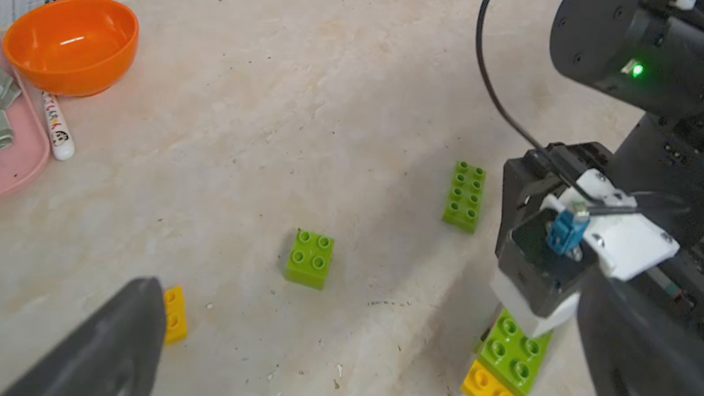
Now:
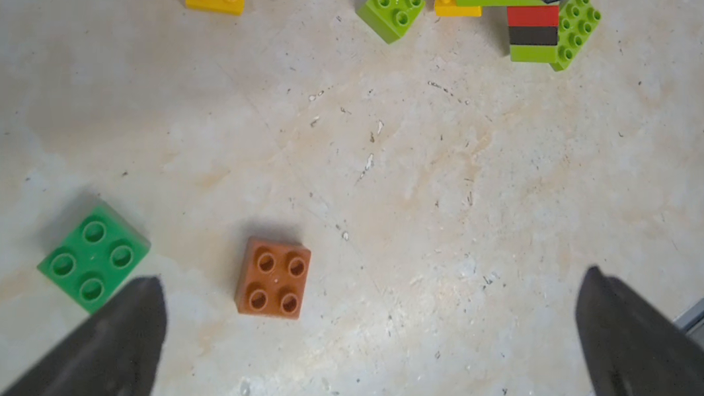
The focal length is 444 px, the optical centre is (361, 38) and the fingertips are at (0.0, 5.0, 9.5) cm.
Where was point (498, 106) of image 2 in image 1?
[437, 291]
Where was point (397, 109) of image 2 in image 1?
[349, 343]
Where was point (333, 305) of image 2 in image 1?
out of view
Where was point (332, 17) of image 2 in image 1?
[266, 294]
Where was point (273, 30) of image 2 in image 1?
[220, 333]
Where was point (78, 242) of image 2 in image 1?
out of view
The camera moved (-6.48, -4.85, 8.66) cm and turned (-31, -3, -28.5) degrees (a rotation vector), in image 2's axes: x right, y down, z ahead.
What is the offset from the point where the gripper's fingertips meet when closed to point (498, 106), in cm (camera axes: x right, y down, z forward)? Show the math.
Same point in image 1: (437, 291)
Lens distortion: small, but non-square pixels can throw off triangulation
Depth ~ 32.1 cm
Right of the camera ~ 9.8 cm
Down from the camera ~ 4.6 cm
Offset = (right, down, depth) - fingertips = (9.8, 4.6, 32.1) - (0.0, 5.0, 9.5) = (9.8, -0.4, 22.6) cm
Is that point where the fingertips would close? no
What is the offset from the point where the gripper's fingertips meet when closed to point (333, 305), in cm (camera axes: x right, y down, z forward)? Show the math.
Same point in image 1: out of view, so can't triangulate
Depth ~ 25.1 cm
Right of the camera ~ -1.6 cm
Down from the camera ~ 14.1 cm
Offset = (right, down, depth) - fingertips = (-1.6, 14.1, 25.1) - (0.0, 5.0, 9.5) = (-1.6, 9.1, 15.6) cm
Is that point where the fingertips would close? no
